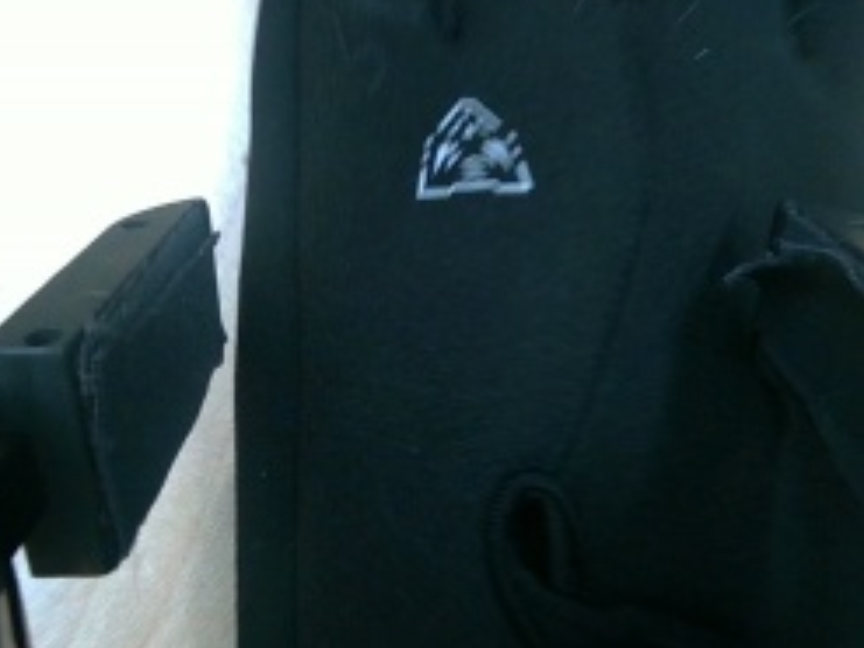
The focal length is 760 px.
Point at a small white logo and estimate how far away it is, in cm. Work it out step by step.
Location: (477, 155)
Endpoints: (425, 150), (520, 145)
Size in the image = sqrt((520 - 425)**2 + (150 - 145)**2) = 95 px
True size ~ 1.5 cm
Distance from the camera = focal length * true size / size in the image = 760 * 1.5 / 95 = 12.0 cm
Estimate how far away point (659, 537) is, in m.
0.098
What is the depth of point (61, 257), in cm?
12.4
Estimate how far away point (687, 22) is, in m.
0.133
